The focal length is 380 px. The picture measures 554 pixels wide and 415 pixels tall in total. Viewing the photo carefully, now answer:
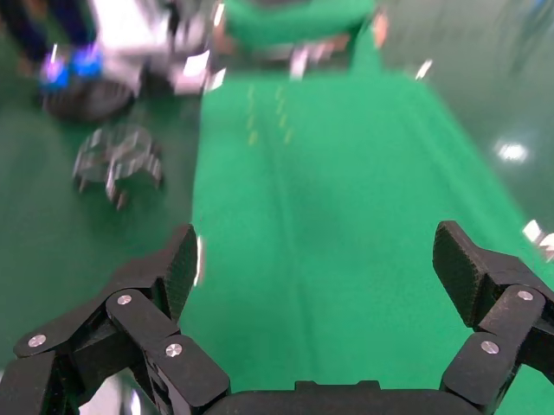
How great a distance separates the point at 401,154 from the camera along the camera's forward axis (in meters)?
0.728

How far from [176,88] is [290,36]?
2.935 feet

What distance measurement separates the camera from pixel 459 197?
63.5cm

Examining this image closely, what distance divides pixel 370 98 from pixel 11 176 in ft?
4.996

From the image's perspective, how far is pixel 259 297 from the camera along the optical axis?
53.5cm

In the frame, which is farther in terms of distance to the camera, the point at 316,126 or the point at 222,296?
the point at 316,126

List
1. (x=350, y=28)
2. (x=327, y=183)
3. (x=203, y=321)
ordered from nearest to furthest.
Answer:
1. (x=203, y=321)
2. (x=327, y=183)
3. (x=350, y=28)

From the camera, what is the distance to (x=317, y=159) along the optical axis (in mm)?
737

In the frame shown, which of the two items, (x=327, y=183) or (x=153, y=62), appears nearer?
(x=327, y=183)

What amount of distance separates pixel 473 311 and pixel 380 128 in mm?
719

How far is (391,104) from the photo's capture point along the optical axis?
0.851 meters

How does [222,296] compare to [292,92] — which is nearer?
[222,296]

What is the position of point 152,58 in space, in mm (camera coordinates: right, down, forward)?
(-624, -753, 1929)

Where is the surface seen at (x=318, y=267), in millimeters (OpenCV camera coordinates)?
(63, 90, 560)

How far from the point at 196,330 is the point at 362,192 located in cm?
35.8

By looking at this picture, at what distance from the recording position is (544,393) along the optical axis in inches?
16.47

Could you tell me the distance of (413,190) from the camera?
656mm

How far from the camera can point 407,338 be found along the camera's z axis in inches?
18.74

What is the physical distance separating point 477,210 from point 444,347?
0.258m

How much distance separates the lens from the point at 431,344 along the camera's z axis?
467 mm

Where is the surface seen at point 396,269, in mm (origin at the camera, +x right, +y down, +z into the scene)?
(177, 91, 547)

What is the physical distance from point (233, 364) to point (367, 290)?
0.206 metres

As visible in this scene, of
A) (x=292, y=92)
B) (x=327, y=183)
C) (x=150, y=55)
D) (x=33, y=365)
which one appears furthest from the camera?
(x=150, y=55)
